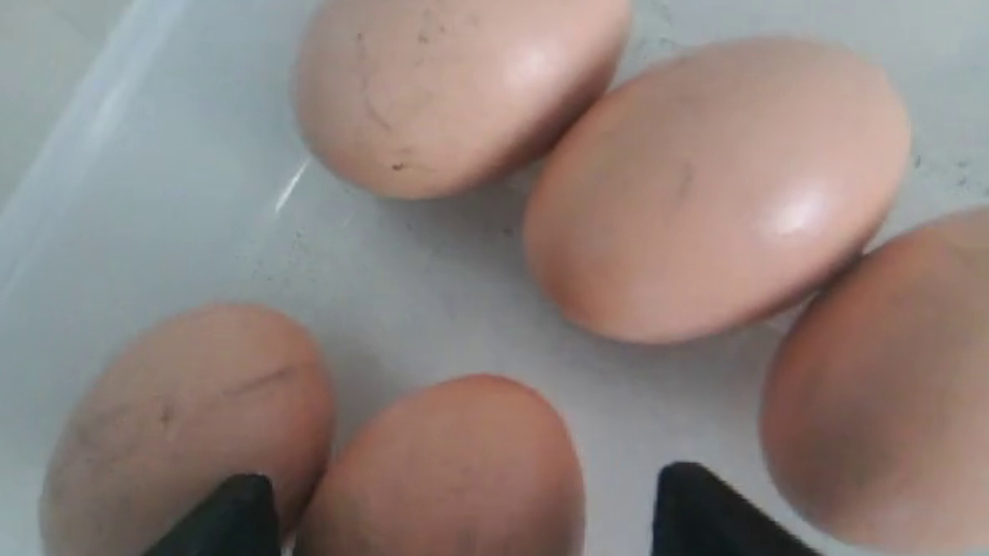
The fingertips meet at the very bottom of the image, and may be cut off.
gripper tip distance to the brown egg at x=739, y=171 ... 0.065 m
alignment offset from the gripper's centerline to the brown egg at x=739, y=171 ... 0.039 m to the right; 0.050 m up
